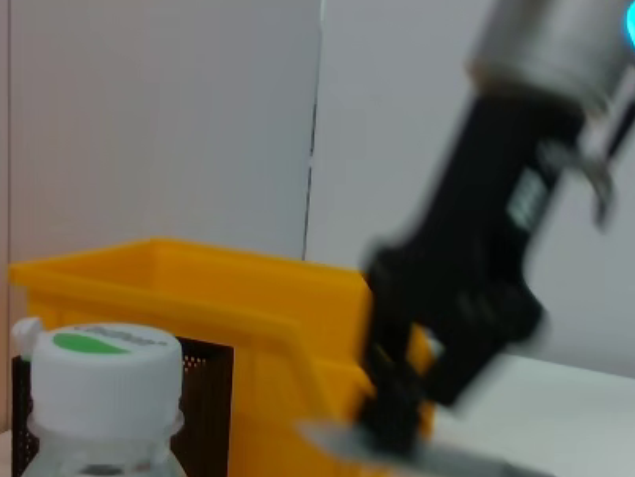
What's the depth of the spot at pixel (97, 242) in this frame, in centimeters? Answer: Somewhere near 68.0 cm.
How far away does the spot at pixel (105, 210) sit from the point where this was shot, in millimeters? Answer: Close to 685 mm.
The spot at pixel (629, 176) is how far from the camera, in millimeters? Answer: I'd say 857 mm.
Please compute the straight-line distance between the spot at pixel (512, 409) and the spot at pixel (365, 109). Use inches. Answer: Around 13.3 in.
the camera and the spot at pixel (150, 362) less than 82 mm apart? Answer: No.
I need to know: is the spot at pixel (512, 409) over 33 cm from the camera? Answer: Yes.
